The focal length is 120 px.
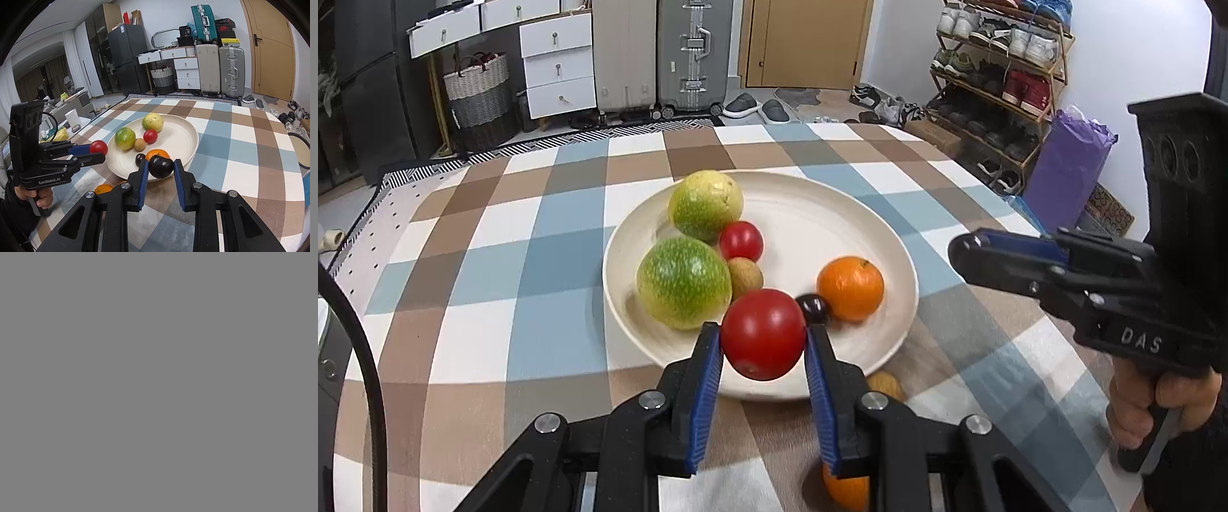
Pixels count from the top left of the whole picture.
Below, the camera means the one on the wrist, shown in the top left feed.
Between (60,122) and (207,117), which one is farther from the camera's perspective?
(60,122)

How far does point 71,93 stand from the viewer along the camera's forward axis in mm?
1504

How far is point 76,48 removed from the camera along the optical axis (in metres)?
2.55

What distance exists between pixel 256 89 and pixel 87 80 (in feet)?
16.52

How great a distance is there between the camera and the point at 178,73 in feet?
6.84

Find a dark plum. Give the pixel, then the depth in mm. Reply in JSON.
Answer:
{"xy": [161, 166], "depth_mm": 121}

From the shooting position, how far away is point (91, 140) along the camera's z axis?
35.0 centimetres

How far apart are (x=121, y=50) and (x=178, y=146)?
9.465 ft

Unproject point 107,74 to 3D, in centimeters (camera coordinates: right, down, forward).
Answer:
(-163.6, -180.8, 306.4)

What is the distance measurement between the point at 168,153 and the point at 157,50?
2.35m

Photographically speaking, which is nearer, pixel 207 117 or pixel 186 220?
pixel 186 220

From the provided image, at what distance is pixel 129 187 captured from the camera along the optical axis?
76mm

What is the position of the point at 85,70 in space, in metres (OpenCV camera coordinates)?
(-2.658, -2.213, 3.118)

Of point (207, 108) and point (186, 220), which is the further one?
point (207, 108)

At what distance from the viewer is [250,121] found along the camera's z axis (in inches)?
10.82

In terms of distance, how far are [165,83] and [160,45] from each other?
4.031 ft

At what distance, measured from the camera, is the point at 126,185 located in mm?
77

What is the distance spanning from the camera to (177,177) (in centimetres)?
9.5
